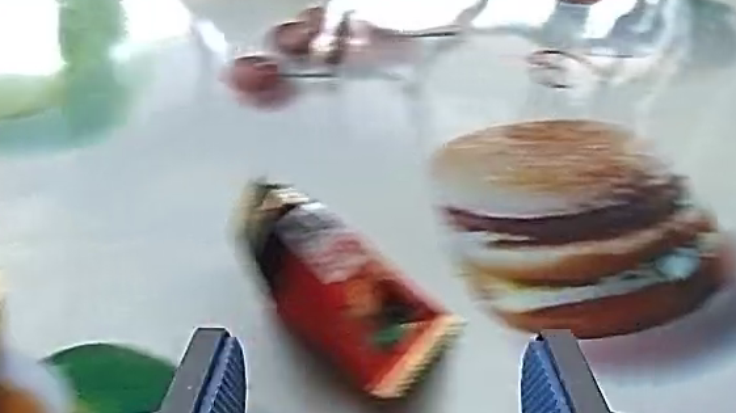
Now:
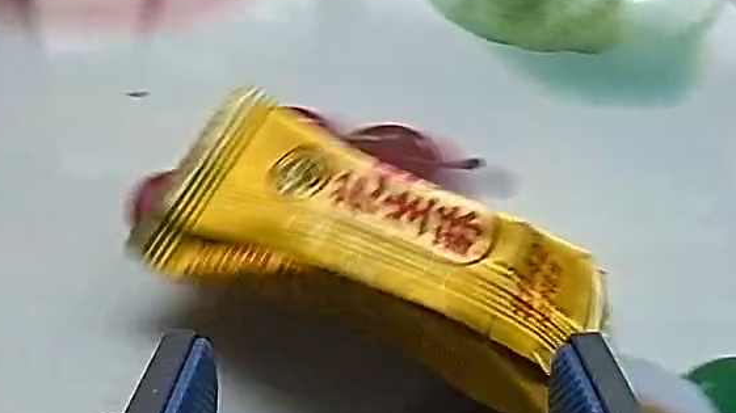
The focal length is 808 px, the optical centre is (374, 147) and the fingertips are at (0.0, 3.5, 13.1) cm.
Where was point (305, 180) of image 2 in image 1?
out of view
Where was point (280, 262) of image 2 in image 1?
out of view
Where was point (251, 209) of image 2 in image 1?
out of view
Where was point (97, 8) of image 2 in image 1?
out of view
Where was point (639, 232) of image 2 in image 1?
[42, 251]
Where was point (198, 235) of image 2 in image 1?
out of view
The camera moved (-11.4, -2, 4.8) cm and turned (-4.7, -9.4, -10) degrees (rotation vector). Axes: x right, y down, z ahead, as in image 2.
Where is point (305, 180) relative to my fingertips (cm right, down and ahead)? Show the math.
In image 1: out of view, so can't triangulate
Estimated depth ≈ 13.6 cm
Right of the camera = (x - centre x) · depth / focal length = (305 - 374) · 13.6 / 808 = -1.2 cm
Down from the camera = (y - centre y) · depth / focal length = (180 - 147) · 13.6 / 808 = 0.6 cm
From the fingertips = (right, down, depth) - fingertips = (-1.2, 0.6, 13.6) - (0.0, 3.5, 13.1) = (-1.2, -2.9, 0.5) cm
Would closing now pinch that exact spot? no
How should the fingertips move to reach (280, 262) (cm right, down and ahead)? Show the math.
In image 1: out of view, so can't triangulate
Estimated depth ≈ 12.6 cm
Right of the camera = (x - centre x) · depth / focal length = (280 - 374) · 12.6 / 808 = -1.5 cm
Down from the camera = (y - centre y) · depth / focal length = (262 - 147) · 12.6 / 808 = 1.8 cm
From the fingertips = (right, down, depth) - fingertips = (-1.5, 1.8, 12.6) - (0.0, 3.5, 13.1) = (-1.5, -1.7, -0.5) cm
Would closing now pinch that exact spot? maybe
